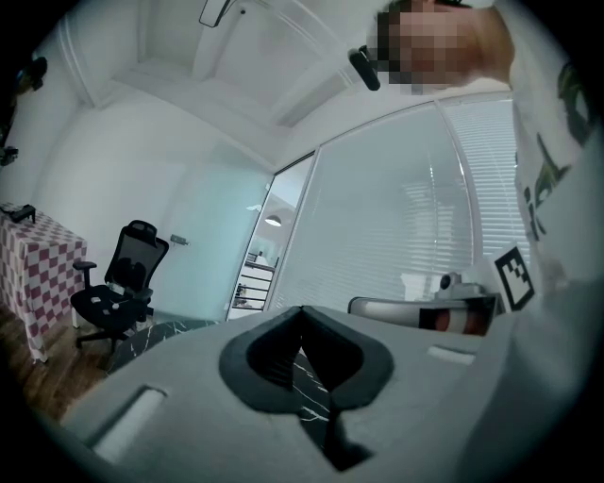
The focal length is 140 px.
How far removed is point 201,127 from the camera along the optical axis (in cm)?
128.2

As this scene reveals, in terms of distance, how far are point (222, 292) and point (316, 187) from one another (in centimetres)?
167.9

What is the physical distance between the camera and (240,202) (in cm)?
172.2

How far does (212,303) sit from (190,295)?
11.83 inches

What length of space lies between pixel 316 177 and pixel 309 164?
0.525 meters

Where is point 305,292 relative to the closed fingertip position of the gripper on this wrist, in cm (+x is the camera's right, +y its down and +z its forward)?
(1.0, 27.6, 74.1)

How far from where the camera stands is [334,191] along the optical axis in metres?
0.964

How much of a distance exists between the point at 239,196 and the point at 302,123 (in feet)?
5.438

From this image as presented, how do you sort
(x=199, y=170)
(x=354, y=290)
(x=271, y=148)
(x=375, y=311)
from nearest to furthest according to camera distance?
(x=375, y=311)
(x=354, y=290)
(x=199, y=170)
(x=271, y=148)

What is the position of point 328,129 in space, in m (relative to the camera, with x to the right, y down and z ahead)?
(0.291, -1.214, 1.327)

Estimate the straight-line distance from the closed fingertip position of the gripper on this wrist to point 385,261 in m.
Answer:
0.602

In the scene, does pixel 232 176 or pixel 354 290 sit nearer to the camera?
pixel 354 290

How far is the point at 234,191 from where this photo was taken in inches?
65.43

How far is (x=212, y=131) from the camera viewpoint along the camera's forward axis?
4.521ft

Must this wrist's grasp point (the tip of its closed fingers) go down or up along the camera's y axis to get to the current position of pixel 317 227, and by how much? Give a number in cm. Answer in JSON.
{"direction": "up", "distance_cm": 13.6}

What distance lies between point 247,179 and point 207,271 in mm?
1277

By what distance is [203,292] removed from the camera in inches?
58.12

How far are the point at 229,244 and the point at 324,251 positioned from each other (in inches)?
52.25

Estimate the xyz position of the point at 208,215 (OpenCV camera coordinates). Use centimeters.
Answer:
(-110.3, -28.5, 148.1)

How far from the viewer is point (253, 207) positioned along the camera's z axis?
6.062 feet

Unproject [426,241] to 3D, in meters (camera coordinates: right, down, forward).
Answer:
(0.512, 0.005, 0.482)

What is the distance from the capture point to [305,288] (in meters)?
0.863

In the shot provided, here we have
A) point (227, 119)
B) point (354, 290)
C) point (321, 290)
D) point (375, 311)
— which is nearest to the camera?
point (375, 311)

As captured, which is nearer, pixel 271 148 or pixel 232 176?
pixel 232 176

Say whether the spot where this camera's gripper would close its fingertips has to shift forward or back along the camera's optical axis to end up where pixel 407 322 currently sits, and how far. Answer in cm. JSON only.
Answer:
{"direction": "back", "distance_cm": 2.1}

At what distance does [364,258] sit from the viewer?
66.3 centimetres

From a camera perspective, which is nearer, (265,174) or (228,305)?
(228,305)
